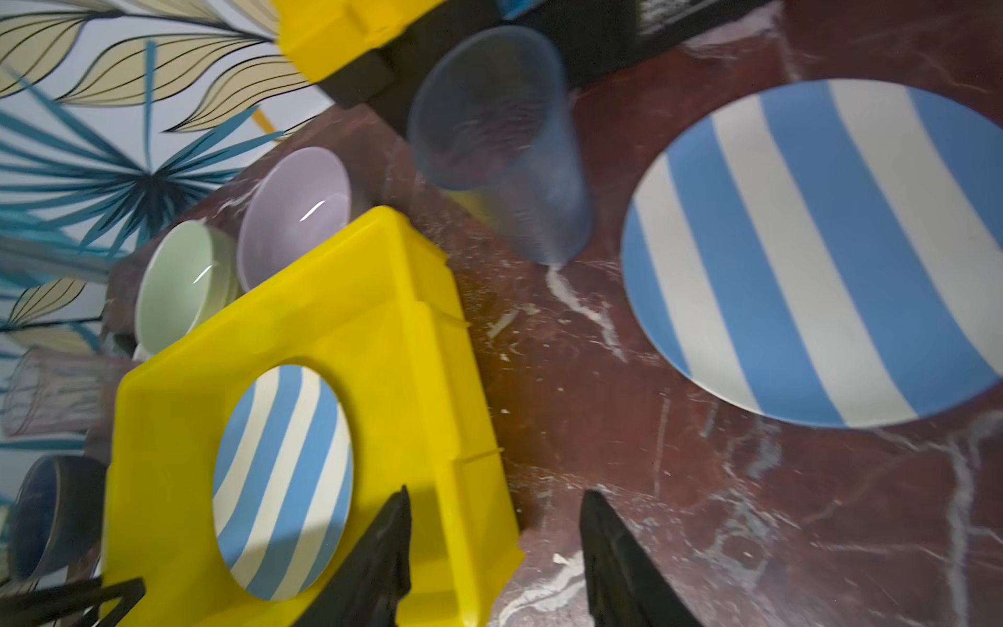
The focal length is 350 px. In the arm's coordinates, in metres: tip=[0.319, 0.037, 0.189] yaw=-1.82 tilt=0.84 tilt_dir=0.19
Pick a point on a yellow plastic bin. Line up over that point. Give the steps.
Yellow plastic bin: pixel (360, 314)
Where the gripper would land: (595, 448)
Error right in the picture ~ -0.224 m
Error up in the picture ~ 0.114 m
Picture right, in the arm's axes = (cos(yaw), sin(yaw)) = (cos(-1.82), sin(-1.82)) = (-0.247, -0.969)
Picture up, in the arm's axes = (-sin(yaw), cos(yaw)) = (0.969, -0.247)
Move = error right * picture right + error up * picture up = -0.224 * (-0.247, -0.969) + 0.114 * (0.969, -0.247) = (0.166, 0.189) m
Target = tip + move = (0.319, 0.037) + (0.166, 0.189) = (0.485, 0.226) m
Distance to move = sqrt(0.166**2 + 0.189**2) = 0.252 m
Lined up before moving (within 0.02 m)? 0.252 >= 0.02, so no
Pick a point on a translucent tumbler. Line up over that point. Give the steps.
Translucent tumbler: pixel (486, 72)
Where the gripper would land: (595, 448)
Error right in the picture ~ -0.024 m
Error up in the picture ~ 0.194 m
Picture right, in the arm's axes = (cos(yaw), sin(yaw)) = (cos(-1.82), sin(-1.82)) = (-0.247, -0.969)
Picture up, in the arm's axes = (-sin(yaw), cos(yaw)) = (0.969, -0.247)
Move = error right * picture right + error up * picture up = -0.024 * (-0.247, -0.969) + 0.194 * (0.969, -0.247) = (0.194, -0.025) m
Target = tip + move = (0.319, 0.037) + (0.194, -0.025) = (0.513, 0.012) m
Distance to move = sqrt(0.194**2 + (-0.025)**2) = 0.196 m
Lined up before moving (within 0.02 m)? 0.196 >= 0.02, so no
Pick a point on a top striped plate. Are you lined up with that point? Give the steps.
Top striped plate: pixel (813, 231)
Where the gripper would land: (595, 448)
Error right in the picture ~ 0.144 m
Error up in the picture ~ 0.124 m
Picture right, in the arm's axes = (cos(yaw), sin(yaw)) = (cos(-1.82), sin(-1.82)) = (-0.247, -0.969)
Picture up, in the arm's axes = (-sin(yaw), cos(yaw)) = (0.969, -0.247)
Move = error right * picture right + error up * picture up = 0.144 * (-0.247, -0.969) + 0.124 * (0.969, -0.247) = (0.085, -0.170) m
Target = tip + move = (0.319, 0.037) + (0.085, -0.170) = (0.404, -0.133) m
Distance to move = sqrt(0.085**2 + (-0.170)**2) = 0.190 m
Lined up (within 0.02 m)? 0.190 >= 0.02, so no
